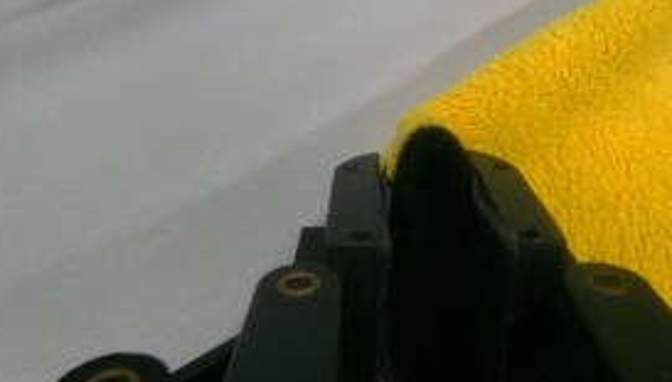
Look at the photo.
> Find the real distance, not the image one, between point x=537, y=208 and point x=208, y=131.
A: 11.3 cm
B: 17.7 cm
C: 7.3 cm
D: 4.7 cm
C
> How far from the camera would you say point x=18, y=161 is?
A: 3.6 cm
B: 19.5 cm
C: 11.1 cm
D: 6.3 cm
C
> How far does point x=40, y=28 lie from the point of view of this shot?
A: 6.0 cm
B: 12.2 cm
B
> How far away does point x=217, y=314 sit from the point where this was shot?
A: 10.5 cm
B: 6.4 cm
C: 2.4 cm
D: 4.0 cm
A
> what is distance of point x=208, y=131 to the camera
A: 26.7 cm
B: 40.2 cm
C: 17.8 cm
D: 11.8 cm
D
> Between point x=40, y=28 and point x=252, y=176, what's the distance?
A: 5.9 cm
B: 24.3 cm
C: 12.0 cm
A
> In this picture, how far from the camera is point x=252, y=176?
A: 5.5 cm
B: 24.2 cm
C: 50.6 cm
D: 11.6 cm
D
